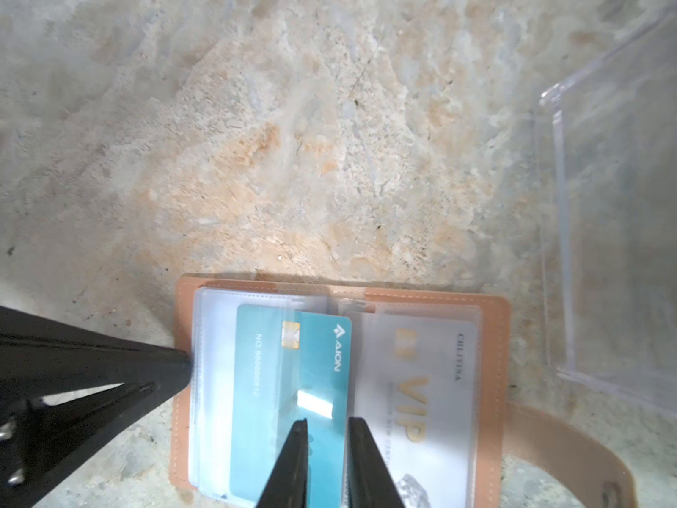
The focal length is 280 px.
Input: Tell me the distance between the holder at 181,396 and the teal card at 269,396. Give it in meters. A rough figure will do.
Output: 0.05 m.
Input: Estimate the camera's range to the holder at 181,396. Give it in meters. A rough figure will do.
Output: 0.15 m.
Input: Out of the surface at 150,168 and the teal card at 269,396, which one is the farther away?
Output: The surface at 150,168.
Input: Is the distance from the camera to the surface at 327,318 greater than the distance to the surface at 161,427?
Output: No.
